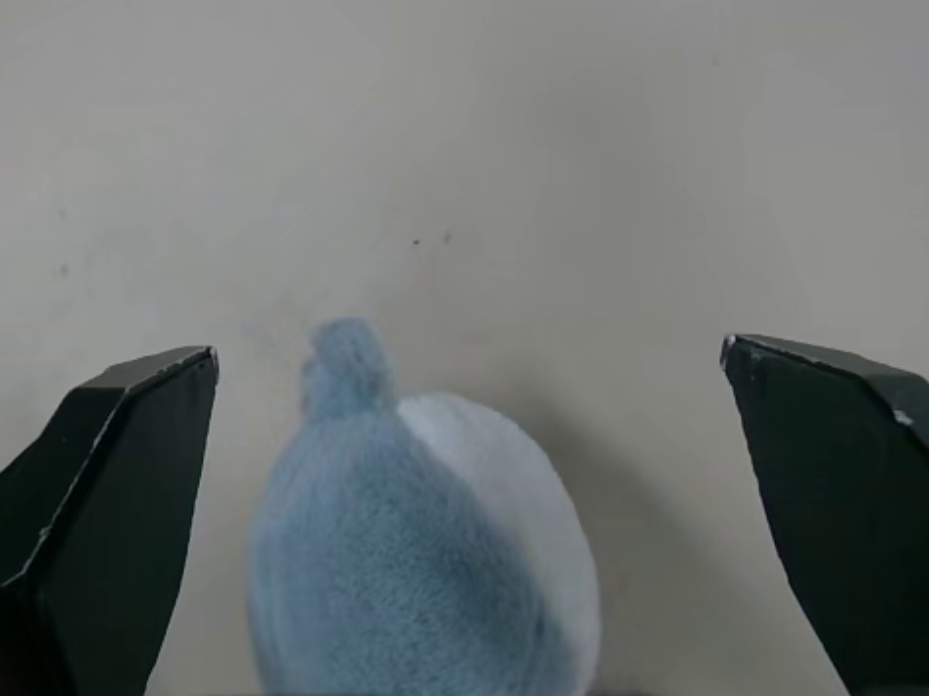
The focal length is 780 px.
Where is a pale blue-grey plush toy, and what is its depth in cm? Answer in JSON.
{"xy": [423, 583], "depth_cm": 13.5}
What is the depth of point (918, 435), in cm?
7.0
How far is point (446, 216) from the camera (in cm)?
24.4
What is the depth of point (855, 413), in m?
0.08
